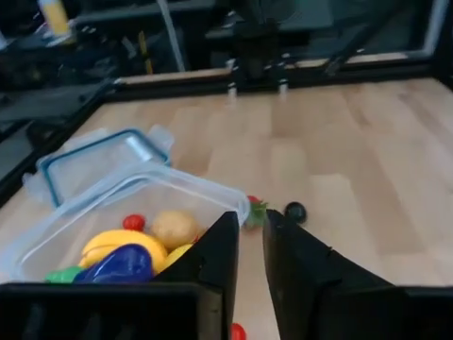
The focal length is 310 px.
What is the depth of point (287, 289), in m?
0.078
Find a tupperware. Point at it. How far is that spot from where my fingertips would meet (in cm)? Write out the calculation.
Where the fingertips would meet: at (251, 226), depth: about 11.0 cm
Tupperware: at (146, 189), depth: about 40.9 cm
Ahead = object depth - fingertip depth = 40.9 - 11.0 = 29.9 cm
Right of the fingertips: about -11.3 cm
Down from the fingertips: about 0.3 cm
Distance = sqrt(ahead^2 + right^2 + down^2) = sqrt(29.9^2 + (-11.3)^2 + 0.3^2) = 32.0 cm
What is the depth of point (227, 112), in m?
0.586
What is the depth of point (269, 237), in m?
0.093
